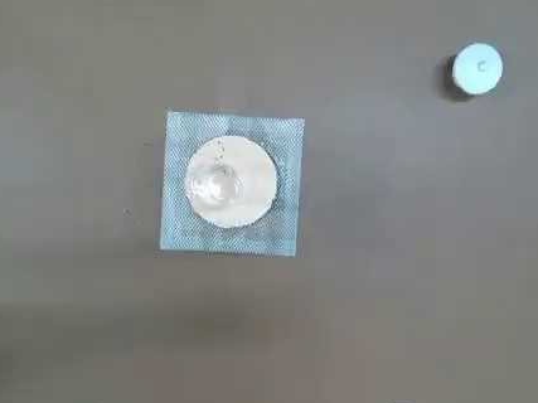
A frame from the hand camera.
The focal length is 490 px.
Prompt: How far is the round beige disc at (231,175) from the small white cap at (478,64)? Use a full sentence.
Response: Between the round beige disc at (231,175) and the small white cap at (478,64), the distance is 29.6 cm.

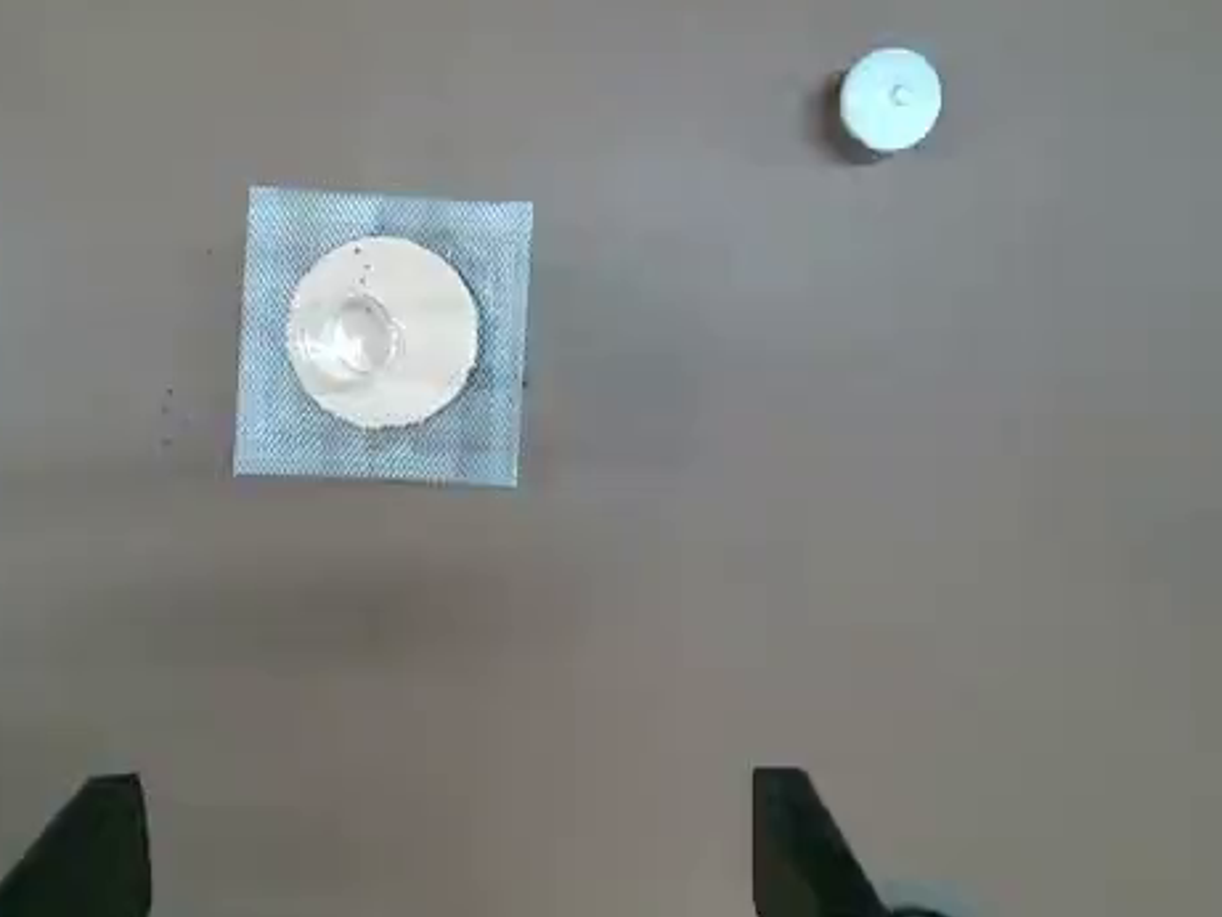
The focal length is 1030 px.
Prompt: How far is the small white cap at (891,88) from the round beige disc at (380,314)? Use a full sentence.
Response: Between the small white cap at (891,88) and the round beige disc at (380,314), the distance is 29.7 cm.

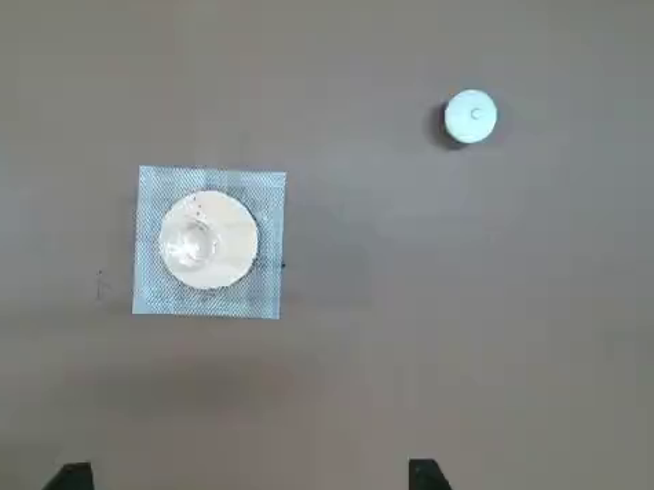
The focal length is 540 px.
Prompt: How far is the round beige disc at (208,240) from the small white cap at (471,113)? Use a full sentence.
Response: Between the round beige disc at (208,240) and the small white cap at (471,113), the distance is 29.9 cm.

